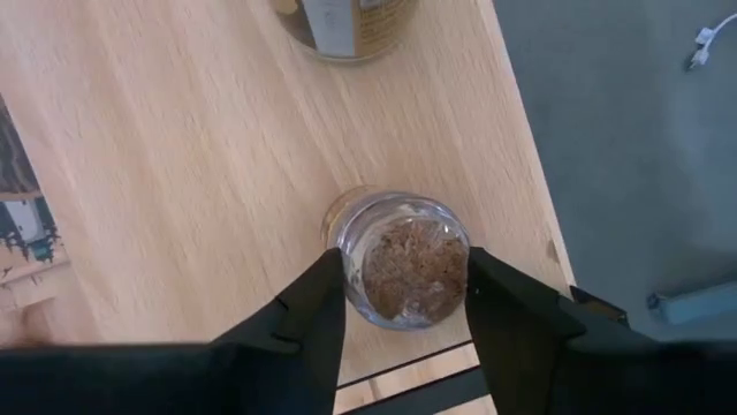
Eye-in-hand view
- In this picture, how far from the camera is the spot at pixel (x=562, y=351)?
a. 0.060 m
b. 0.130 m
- a
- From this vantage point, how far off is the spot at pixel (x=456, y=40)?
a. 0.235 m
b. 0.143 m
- b
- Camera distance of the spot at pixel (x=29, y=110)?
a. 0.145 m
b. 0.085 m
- a
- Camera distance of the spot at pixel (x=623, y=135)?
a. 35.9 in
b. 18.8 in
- a
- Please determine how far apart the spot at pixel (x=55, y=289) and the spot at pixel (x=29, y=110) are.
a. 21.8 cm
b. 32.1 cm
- a
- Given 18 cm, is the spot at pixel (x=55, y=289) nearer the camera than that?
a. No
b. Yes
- a
